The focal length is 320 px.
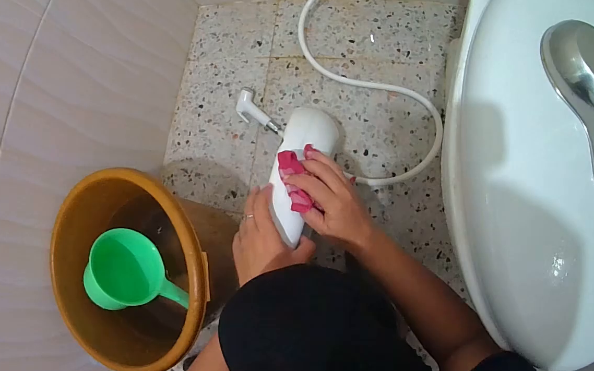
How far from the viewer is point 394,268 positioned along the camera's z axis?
1.334 feet

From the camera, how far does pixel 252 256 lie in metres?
0.396

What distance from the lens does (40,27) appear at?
37.7 centimetres

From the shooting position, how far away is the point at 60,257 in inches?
18.76

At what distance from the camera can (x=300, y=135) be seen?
48.9cm

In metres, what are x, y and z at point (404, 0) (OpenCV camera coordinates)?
(0.293, -0.458, 0.689)

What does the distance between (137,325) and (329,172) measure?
452 mm

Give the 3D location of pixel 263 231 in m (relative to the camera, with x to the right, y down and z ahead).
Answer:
(-0.041, 0.058, 0.397)

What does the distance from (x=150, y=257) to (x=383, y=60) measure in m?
0.658

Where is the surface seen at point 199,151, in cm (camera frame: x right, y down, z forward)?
(-24.6, -8.7, 78.8)

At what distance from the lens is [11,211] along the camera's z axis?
38.1 centimetres

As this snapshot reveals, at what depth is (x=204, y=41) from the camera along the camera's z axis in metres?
0.815

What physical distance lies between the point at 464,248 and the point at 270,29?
0.726 metres

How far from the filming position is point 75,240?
49.0cm

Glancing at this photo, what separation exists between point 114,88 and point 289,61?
0.426 meters

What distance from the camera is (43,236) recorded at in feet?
1.471
